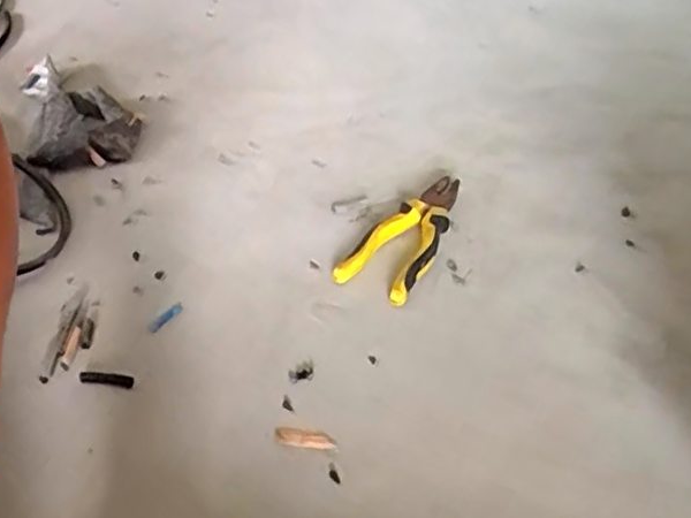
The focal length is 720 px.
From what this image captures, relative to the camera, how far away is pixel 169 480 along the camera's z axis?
1.585 ft

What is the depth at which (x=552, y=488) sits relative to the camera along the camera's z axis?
0.491 meters

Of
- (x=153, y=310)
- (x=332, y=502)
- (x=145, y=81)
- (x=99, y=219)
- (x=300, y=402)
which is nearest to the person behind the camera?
(x=332, y=502)

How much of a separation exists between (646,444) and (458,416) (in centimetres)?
13.3

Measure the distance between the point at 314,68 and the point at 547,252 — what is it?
0.459m

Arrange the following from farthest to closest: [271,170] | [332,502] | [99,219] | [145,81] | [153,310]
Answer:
1. [145,81]
2. [271,170]
3. [99,219]
4. [153,310]
5. [332,502]

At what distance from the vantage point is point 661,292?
0.645 meters

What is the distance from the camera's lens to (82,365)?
1.804 ft

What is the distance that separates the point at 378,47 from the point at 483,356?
1.730ft

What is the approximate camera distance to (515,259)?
679 mm

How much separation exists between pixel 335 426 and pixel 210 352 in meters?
0.122

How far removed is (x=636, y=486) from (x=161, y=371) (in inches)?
13.72

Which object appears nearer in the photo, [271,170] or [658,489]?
[658,489]

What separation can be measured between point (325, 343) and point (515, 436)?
0.532 feet

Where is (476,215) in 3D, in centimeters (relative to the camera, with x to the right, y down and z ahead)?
(13.2, -4.4, 73.9)

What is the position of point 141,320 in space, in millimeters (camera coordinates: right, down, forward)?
(-170, 51, 591)

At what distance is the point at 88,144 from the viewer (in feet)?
2.466

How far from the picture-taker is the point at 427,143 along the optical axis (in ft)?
2.825

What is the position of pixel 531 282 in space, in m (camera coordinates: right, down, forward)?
(0.166, 0.021, 0.654)

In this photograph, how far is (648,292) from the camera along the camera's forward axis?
2.108ft

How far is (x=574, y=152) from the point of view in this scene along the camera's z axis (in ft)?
2.814

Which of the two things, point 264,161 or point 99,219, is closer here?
point 99,219

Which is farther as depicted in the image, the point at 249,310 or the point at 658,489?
the point at 249,310
